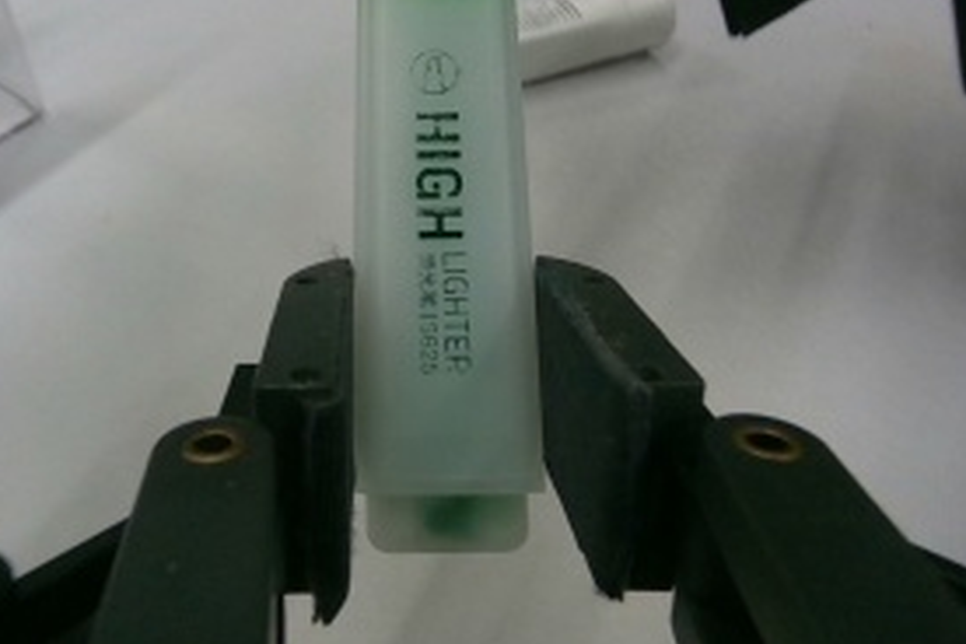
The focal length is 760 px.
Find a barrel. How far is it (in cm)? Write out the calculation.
Location: (446, 201)
Edge pixels: (355, 201), (526, 201)
Span in pixels = 526 - 355 = 171 px
Physical span ≈ 2.0 cm
Distance from the camera = focal length × physical span / span in pixels = 760 × 2.0 / 171 = 8.9 cm
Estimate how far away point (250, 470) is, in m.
0.065
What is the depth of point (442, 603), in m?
0.153
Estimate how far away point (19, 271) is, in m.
0.205
